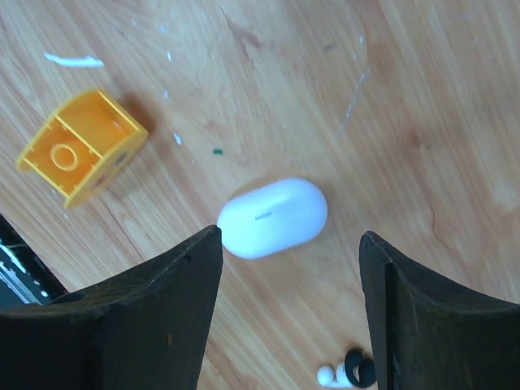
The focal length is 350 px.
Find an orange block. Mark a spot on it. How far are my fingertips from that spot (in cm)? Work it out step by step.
Where the fingertips would meet: pixel (289, 235), depth ≈ 14.9 cm
Orange block: pixel (90, 137), depth ≈ 17.0 cm
Forward = object depth − fingertip depth = 17.0 − 14.9 = 2.1 cm
Right of the fingertips ≈ -9.9 cm
Down from the fingertips ≈ -4.5 cm
Total distance = √(forward² + right² + down²) = √(2.1² + (-9.9)² + (-4.5)²) = 11.1 cm
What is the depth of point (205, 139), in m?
0.208
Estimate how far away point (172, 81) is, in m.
0.198
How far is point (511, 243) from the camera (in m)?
0.218
